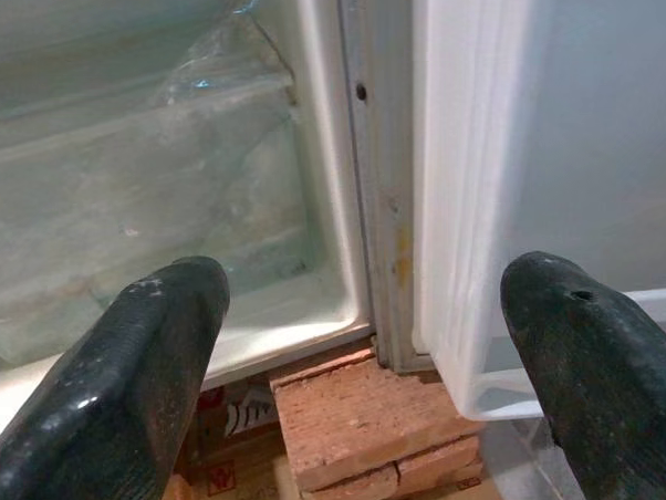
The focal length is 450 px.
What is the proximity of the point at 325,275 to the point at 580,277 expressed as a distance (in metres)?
0.412

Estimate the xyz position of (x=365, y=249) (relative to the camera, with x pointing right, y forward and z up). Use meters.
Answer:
(0.025, 0.352, 0.000)

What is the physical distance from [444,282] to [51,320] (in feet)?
1.262

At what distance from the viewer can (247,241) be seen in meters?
0.464

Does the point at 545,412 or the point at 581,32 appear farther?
the point at 581,32

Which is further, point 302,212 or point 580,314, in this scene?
point 302,212

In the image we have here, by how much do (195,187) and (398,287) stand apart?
0.659ft

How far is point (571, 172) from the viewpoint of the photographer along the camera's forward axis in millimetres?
195

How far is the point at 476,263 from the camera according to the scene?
0.228 metres

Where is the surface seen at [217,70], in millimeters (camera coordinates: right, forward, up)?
(-89, 350, 139)

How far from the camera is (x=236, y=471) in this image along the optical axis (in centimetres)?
60.3

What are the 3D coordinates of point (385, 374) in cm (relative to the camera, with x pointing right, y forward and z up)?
(5.4, 46.7, -12.9)

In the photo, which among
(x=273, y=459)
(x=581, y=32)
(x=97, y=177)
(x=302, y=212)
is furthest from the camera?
(x=273, y=459)

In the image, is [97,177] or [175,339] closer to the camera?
[175,339]

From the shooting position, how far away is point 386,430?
428 mm

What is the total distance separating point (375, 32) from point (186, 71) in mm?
180

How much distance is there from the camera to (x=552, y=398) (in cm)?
8.1

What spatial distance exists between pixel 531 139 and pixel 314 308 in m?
0.328

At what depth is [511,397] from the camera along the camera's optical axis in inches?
12.22

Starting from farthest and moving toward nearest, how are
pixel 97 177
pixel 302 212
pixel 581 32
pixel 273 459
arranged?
pixel 273 459 > pixel 302 212 > pixel 97 177 > pixel 581 32

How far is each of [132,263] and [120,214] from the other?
5.8cm

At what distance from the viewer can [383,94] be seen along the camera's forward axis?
24.7cm

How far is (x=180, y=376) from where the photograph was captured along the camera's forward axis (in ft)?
0.241
